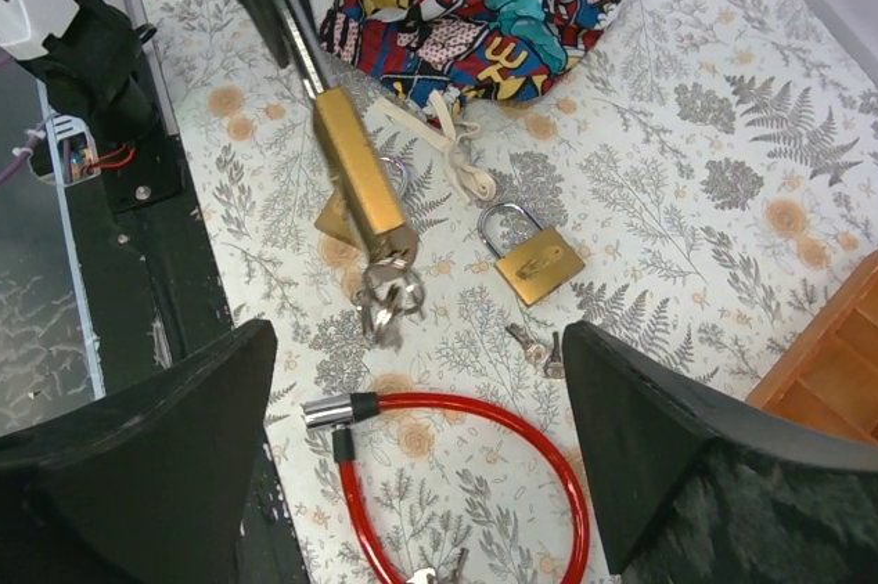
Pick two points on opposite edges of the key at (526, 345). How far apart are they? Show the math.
Real size ≈ 4.3 cm
Opposite edges: (506, 329), (545, 360)
Size in the image = √((545 − 506)² + (360 − 329)²) = 50 px
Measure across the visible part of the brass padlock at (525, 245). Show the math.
Real size ≈ 6.3 cm
Opposite edges: (497, 268), (549, 227)
Size in the image = √((549 − 497)² + (268 − 227)²) = 66 px
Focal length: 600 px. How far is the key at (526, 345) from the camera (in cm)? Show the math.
Depth = focal length × real size / size in the image = 600 × 4.3 / 50 = 51.6 cm
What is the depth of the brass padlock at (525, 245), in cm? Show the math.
Depth = focal length × real size / size in the image = 600 × 6.3 / 66 = 57.3 cm
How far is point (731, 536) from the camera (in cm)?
6.8
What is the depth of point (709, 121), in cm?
61.3
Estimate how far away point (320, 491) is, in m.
0.484
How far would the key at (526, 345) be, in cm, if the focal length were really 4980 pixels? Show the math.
Depth = focal length × real size / size in the image = 4980 × 4.3 / 50 = 428.3 cm
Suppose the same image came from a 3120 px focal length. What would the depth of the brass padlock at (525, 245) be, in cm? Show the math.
Depth = focal length × real size / size in the image = 3120 × 6.3 / 66 = 297.8 cm
